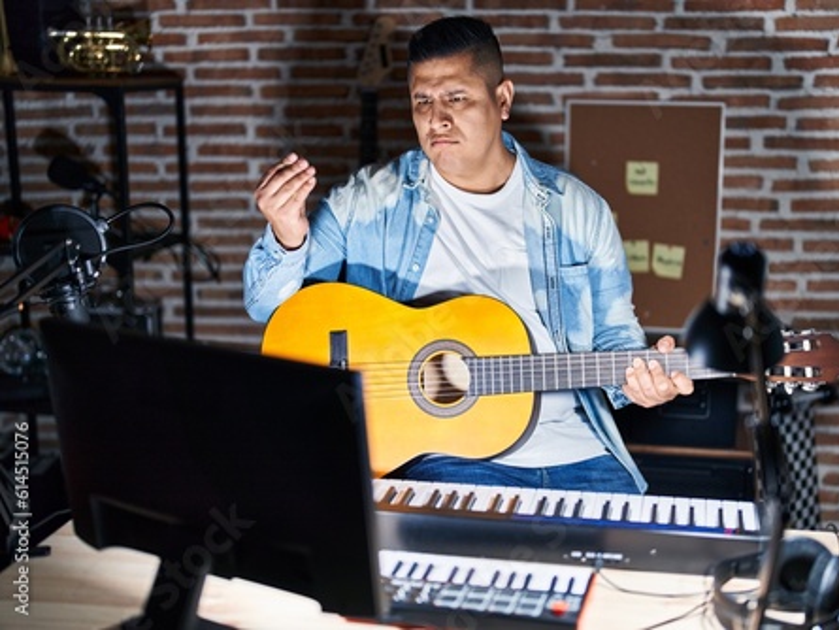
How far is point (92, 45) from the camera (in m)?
3.562
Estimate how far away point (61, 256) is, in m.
1.717
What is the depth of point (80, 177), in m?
3.672
